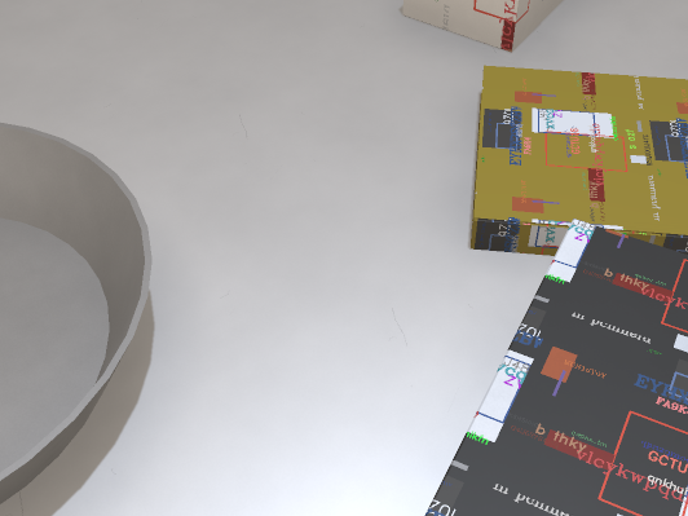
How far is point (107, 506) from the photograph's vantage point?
0.35m

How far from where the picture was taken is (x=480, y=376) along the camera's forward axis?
1.260ft

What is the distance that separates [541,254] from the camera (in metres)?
0.43

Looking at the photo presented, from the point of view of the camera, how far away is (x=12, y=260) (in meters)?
0.44

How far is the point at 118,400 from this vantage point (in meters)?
0.38

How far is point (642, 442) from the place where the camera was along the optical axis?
28.5cm

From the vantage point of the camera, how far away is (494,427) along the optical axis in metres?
0.29

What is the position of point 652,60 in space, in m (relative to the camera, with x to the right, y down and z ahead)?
(0.198, -0.127, 0.552)

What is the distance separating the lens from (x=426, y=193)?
18.49 inches

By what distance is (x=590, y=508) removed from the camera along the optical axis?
0.883 ft
